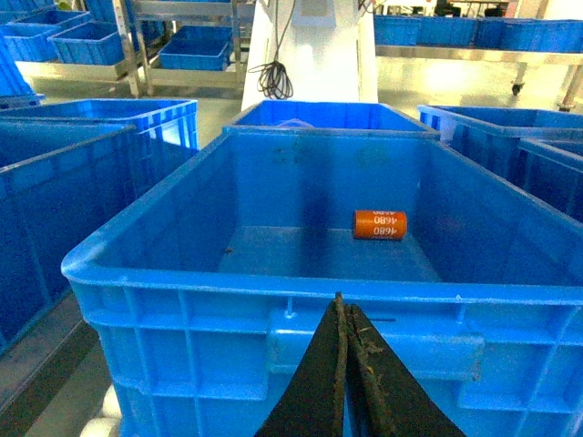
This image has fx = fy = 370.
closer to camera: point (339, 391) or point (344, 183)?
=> Point (339, 391)
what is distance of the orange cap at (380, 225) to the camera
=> 55.6 cm
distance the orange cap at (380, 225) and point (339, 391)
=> 50.6 cm
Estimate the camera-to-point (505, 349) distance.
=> 19.1 cm
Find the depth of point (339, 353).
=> 7.6 cm
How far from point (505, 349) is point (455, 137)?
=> 65.4 cm
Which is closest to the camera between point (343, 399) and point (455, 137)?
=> Point (343, 399)
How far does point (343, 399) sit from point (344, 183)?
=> 52.5 cm
